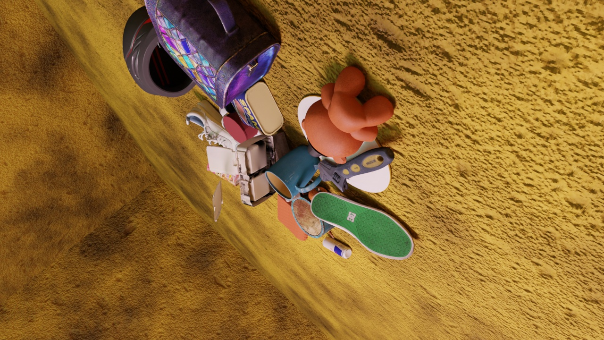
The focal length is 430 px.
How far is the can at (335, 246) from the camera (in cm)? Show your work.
Opposite edges: (323, 240), (351, 255)
Real size: about 8.9 cm
Apparent size = sqrt((351 - 323)^2 + (255 - 240)^2) = 32 px
Distance from the camera = focal length * real size / apparent size = 430 * 8.9 / 32 = 119.6 cm
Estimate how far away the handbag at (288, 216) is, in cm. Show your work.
Opposite edges: (278, 195), (302, 241)
Real size: about 14.7 cm
Apparent size = sqrt((302 - 278)^2 + (241 - 195)^2) = 52 px
Distance from the camera = focal length * real size / apparent size = 430 * 14.7 / 52 = 121.6 cm
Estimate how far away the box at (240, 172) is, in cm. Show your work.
Opposite edges: (215, 145), (215, 221)
Real size: about 16.3 cm
Apparent size = 221 - 145 = 76 px
Distance from the camera = focal length * real size / apparent size = 430 * 16.3 / 76 = 92.2 cm
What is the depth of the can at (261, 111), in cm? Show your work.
Opposite edges: (246, 90), (274, 133)
Real size: about 11.1 cm
Apparent size = sqrt((274 - 246)^2 + (133 - 90)^2) = 51 px
Distance from the camera = focal length * real size / apparent size = 430 * 11.1 / 51 = 93.6 cm
